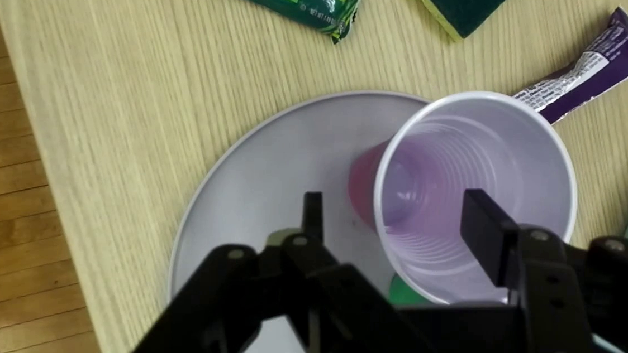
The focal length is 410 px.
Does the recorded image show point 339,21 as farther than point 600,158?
No

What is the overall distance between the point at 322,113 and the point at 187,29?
0.103 meters

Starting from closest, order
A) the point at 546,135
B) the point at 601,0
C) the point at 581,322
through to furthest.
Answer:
the point at 581,322, the point at 546,135, the point at 601,0

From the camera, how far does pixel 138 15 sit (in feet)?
0.855

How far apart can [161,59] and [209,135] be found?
57 millimetres

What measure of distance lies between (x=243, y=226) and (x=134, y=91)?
4.40 inches

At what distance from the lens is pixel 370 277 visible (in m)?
0.292

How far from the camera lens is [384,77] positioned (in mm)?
288

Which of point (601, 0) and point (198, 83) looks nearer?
point (198, 83)

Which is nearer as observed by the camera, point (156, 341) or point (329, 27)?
point (156, 341)

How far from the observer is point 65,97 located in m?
0.257

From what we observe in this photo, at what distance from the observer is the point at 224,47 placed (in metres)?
0.270

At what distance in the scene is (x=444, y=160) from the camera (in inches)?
10.10

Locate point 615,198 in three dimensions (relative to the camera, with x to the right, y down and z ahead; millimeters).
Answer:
(241, 17, 324)

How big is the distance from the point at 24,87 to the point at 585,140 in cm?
39.4

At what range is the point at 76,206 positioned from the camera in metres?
0.263

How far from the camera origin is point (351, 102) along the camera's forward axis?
0.279m

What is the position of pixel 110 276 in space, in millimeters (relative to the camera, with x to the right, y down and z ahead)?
(-132, 65, 269)

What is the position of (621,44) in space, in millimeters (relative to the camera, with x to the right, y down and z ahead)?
(216, -93, 285)

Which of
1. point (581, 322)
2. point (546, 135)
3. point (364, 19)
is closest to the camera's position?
point (581, 322)

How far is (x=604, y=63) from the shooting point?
281mm

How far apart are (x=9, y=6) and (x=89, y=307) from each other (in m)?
0.193

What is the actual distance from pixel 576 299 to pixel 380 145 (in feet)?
0.634
